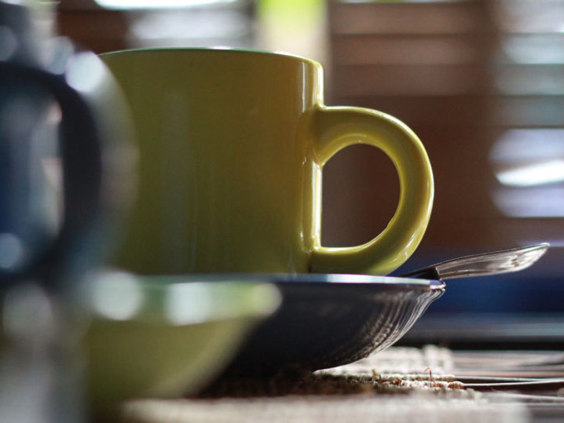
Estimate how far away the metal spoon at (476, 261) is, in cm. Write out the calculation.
Edge pixels: (401, 276), (547, 251)
Real size across the line of sight ≈ 6.7 cm
Apparent size = sqrt((547 - 401)^2 + (276 - 251)^2) = 148 px
Focal length ≈ 800 px
Depth = focal length * real size / apparent size = 800 * 6.7 / 148 = 36.2 cm
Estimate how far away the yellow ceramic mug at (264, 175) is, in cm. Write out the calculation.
Edge pixels: (138, 167), (431, 165)
Real size across the line of sight ≈ 13.3 cm
Apparent size = sqrt((431 - 138)^2 + (167 - 165)^2) = 293 px
Depth = focal length * real size / apparent size = 800 * 13.3 / 293 = 36.3 cm
